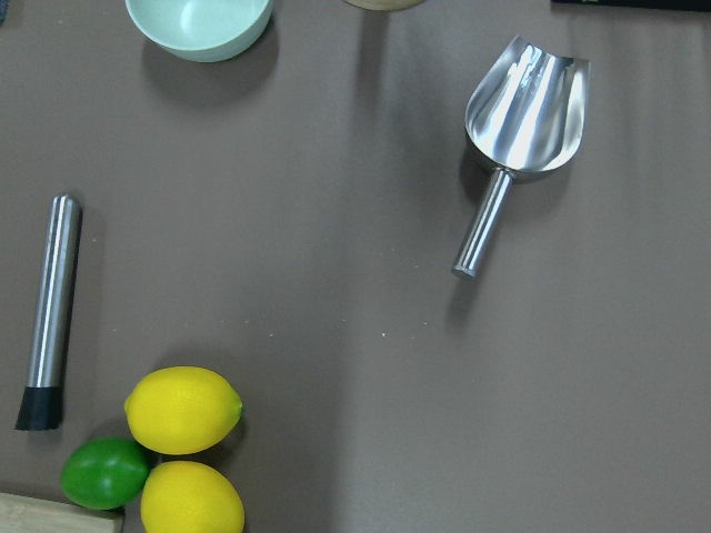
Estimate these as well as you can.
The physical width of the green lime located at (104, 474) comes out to 7 centimeters.
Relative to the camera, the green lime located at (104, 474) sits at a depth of 39 centimeters.
